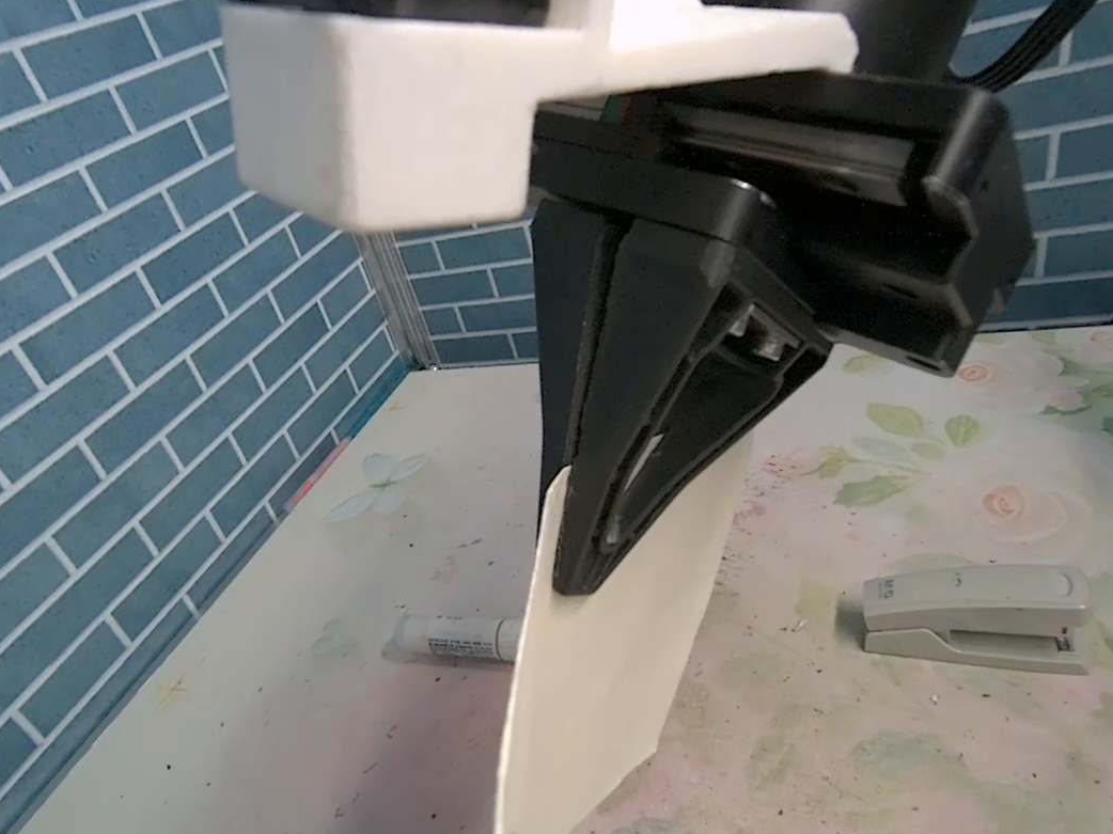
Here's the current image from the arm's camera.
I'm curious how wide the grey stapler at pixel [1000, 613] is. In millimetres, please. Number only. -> 51
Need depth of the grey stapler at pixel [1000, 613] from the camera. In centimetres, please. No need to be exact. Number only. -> 37
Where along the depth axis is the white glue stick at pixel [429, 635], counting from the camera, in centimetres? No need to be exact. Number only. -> 51
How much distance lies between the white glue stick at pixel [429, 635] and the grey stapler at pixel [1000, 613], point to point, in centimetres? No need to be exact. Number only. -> 34
